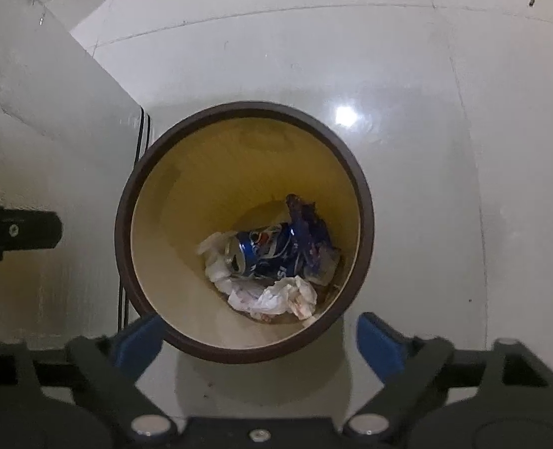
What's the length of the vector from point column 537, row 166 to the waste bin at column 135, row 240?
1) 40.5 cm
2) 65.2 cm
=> 2
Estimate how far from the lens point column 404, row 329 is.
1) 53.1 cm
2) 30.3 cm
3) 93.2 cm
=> 1
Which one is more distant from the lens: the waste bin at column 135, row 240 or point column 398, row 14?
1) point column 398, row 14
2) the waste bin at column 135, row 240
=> 1
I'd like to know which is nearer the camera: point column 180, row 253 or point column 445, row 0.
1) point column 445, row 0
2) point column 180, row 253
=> 2
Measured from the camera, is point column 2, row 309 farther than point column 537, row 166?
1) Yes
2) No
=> 2
